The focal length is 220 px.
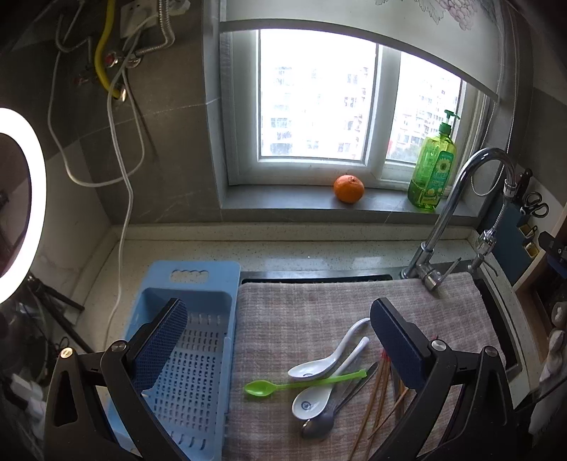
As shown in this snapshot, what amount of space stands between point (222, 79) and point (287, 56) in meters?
0.157

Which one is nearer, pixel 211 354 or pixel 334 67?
pixel 211 354

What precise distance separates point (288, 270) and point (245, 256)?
104 millimetres

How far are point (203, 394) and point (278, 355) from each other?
5.34 inches

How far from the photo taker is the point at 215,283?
33.3 centimetres

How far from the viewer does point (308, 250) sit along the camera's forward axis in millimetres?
509

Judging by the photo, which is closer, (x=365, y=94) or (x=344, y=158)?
(x=365, y=94)

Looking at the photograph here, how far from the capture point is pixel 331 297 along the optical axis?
0.369 m

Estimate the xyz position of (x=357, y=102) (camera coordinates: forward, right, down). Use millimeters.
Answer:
(448, 194, -335)

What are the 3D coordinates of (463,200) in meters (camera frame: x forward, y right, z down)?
(0.568, 0.662, -0.127)

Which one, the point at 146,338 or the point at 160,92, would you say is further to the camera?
the point at 160,92

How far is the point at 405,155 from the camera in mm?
552

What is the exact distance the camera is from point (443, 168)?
1.372 ft

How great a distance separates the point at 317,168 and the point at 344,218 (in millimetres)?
150

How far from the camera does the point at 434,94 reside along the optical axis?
40.8 cm

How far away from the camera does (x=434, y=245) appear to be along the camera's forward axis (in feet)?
1.176

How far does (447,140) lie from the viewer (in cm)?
38.2
